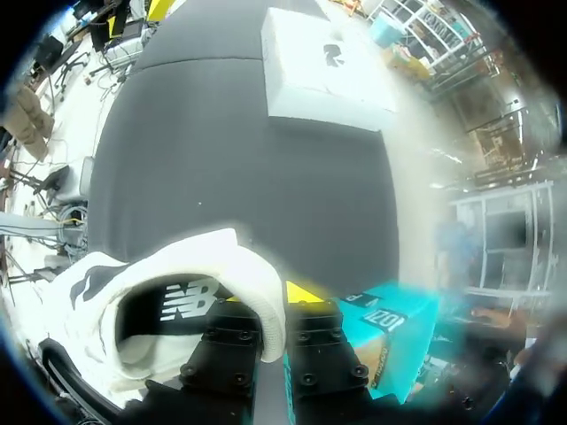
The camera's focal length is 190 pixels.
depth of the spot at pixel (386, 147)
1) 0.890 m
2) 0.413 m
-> 2) 0.413 m
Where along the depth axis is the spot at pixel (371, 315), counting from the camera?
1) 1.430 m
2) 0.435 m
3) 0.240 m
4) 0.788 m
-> 3) 0.240 m
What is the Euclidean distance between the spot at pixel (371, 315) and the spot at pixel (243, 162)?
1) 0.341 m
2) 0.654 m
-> 1) 0.341 m
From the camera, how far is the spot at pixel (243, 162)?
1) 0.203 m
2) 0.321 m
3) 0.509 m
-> 2) 0.321 m
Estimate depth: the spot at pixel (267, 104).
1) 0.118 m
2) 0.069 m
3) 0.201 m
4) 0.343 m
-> 4) 0.343 m
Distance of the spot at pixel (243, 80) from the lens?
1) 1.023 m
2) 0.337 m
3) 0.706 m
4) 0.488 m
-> 2) 0.337 m
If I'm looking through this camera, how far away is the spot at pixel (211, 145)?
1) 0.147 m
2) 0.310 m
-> 2) 0.310 m
